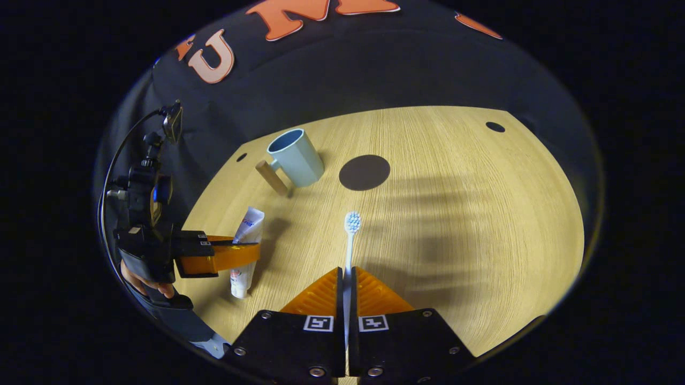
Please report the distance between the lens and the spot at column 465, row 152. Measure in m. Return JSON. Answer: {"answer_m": 0.25}
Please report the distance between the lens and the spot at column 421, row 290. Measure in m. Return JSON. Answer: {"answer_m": 0.15}
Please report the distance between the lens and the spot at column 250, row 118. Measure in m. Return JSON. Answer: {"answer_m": 0.53}
